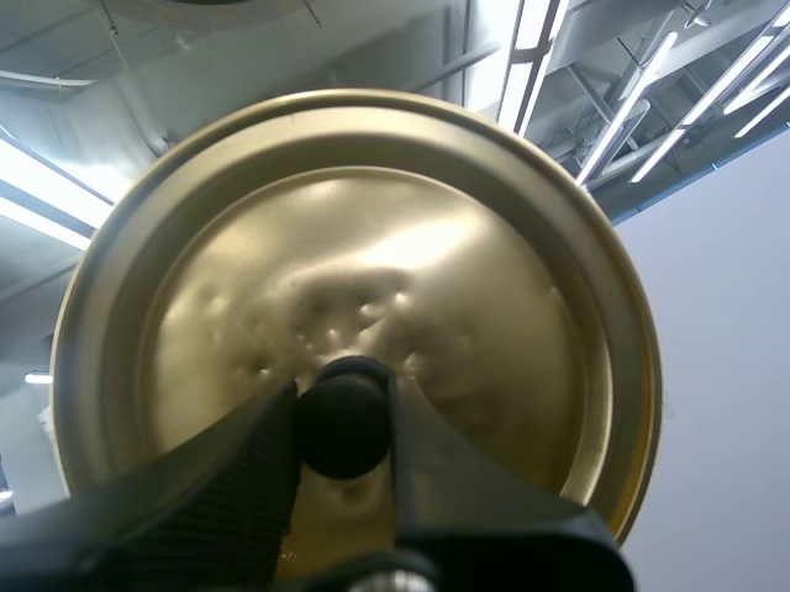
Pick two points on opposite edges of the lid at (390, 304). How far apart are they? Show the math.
Real span ~ 16.7 cm
Endpoints: (74, 277), (652, 328)
Apparent span = sqrt((652 - 74)**2 + (328 - 277)**2) = 580 px
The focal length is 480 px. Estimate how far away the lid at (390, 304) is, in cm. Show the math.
Distance = focal length * real span / apparent span = 480 * 16.7 / 580 = 13.8 cm
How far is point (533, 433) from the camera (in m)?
0.147
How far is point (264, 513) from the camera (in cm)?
9.9
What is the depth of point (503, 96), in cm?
214.5
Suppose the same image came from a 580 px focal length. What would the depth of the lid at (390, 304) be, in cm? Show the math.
Distance = focal length * real span / apparent span = 580 * 16.7 / 580 = 16.7 cm
